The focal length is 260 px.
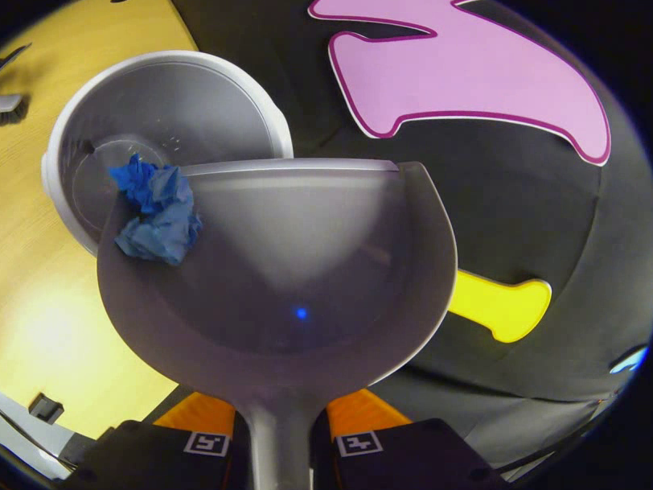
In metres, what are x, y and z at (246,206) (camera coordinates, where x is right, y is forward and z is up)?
(-0.048, 0.149, 0.027)

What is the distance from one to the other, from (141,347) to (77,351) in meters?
0.37

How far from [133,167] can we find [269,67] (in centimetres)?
28.4

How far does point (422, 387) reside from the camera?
20.98 inches

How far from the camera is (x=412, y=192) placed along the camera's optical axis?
0.16m

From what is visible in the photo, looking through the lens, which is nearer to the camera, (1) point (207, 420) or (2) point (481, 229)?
(1) point (207, 420)

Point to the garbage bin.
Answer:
[165,113]

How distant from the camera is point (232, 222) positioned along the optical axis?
0.15 metres

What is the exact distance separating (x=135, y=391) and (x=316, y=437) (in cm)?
46.9

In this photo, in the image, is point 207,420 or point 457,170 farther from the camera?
point 457,170

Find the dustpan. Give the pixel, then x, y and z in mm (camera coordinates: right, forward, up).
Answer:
(277, 282), at (-28, 148, -25)

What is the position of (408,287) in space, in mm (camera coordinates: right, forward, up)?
(49, 144, -27)

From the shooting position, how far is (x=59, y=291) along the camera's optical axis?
21.7 cm

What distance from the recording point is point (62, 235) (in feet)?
0.72

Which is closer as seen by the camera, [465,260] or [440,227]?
[440,227]

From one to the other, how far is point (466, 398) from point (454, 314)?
368 mm

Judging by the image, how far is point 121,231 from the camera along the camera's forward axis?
10.9cm

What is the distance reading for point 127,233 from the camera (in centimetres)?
10.9

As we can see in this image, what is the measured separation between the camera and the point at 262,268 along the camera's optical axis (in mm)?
148
